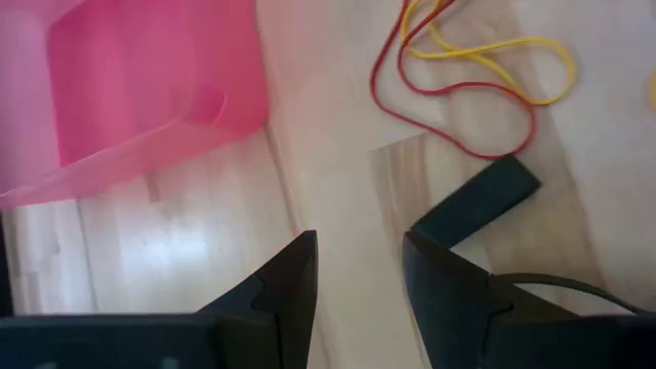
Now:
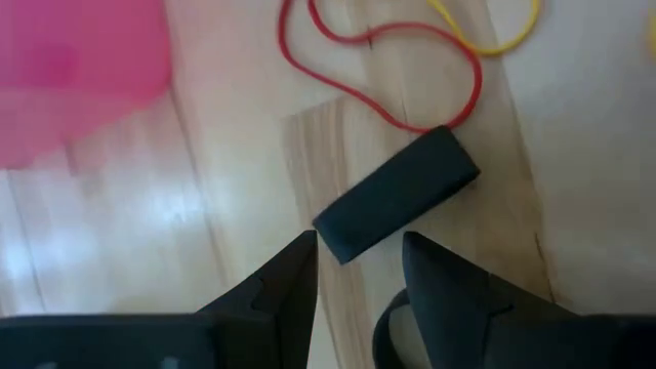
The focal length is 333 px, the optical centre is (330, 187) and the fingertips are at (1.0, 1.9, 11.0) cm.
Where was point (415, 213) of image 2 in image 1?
[491, 217]
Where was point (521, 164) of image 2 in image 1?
[568, 180]
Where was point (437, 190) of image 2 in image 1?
[512, 199]
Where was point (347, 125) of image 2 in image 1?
[428, 155]
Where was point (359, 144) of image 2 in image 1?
[439, 170]
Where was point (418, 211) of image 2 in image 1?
[494, 216]
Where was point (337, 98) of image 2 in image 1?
[420, 135]
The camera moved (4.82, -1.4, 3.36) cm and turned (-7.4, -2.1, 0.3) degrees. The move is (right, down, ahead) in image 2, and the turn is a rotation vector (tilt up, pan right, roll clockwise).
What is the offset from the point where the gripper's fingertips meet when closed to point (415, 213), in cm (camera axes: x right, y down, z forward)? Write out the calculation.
In image 1: (491, 217)
Lens distortion: small
With the camera's turn undone = (491, 217) rotated by (7.4, 2.1, -0.3) degrees = (506, 173)
Disparity in x = 506 - 415 = 91 px
Pixels from centre = 506 - 330 = 176 px
Depth = (focal length × move right - pixels from centre × move ahead) / disparity = (333 × 4.82 - 176 × 3.36) / 91 = (1605.06 - 591.36) / 91 = 1013.7 / 91 = 11.1 cm
Right of the camera = (x - centre x) × depth / focal length = (415 - 330) × 11.1 / 333 = 2.8 cm
Down from the camera = (y - centre y) × depth / focal length = (213 - 187) × 11.1 / 333 = 0.9 cm
Offset = (right, down, depth) - fingertips = (2.8, 0.9, 11.1) - (1.0, 1.9, 11.0) = (1.8, -1.0, 0.1) cm
Between the fingers? maybe
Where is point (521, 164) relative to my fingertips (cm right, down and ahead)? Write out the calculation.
In image 1: (568, 180)
Lens distortion: small
With the camera's turn undone = (568, 180) rotated by (7.4, 2.1, -0.3) degrees = (590, 134)
Disparity in x = 590 - 521 = 69 px
Pixels from centre = 590 - 330 = 260 px
Depth = (focal length × move right - pixels from centre × move ahead) / disparity = (333 × 4.82 - 260 × 3.36) / 69 = (1605.06 - 873.6) / 69 = 731.46 / 69 = 10.6 cm
Right of the camera = (x - centre x) × depth / focal length = (521 - 330) × 10.6 / 333 = 6.1 cm
Down from the camera = (y - centre y) × depth / focal length = (164 - 187) × 10.6 / 333 = -0.7 cm
Offset = (right, down, depth) - fingertips = (6.1, -0.7, 10.6) - (1.0, 1.9, 11.0) = (5.1, -2.6, -0.4) cm
Between the fingers? no
